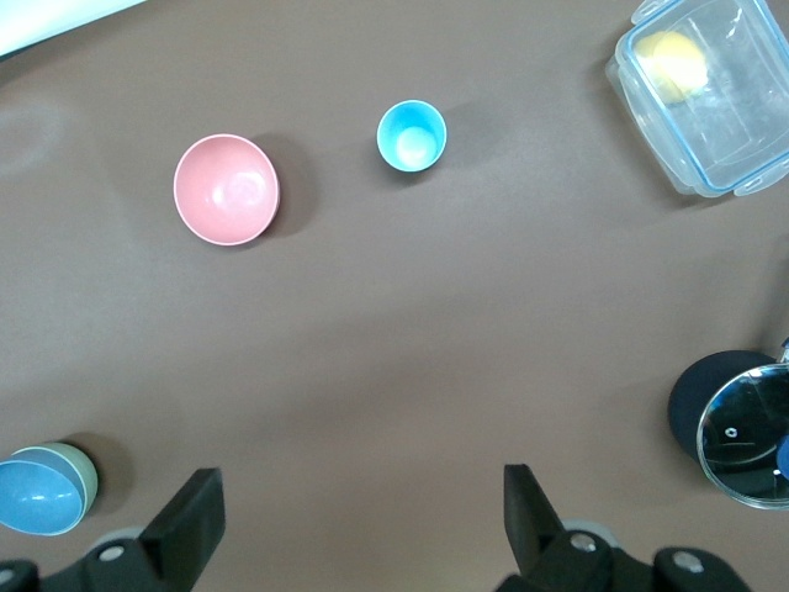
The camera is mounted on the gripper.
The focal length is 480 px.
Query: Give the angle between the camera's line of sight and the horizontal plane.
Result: roughly 80 degrees
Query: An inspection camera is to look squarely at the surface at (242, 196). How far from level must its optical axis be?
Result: roughly 88 degrees
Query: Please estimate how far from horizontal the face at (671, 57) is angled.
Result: roughly 10 degrees
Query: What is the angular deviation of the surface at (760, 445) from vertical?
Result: roughly 87 degrees
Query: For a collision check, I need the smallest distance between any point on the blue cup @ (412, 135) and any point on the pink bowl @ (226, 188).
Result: roughly 13.7 centimetres
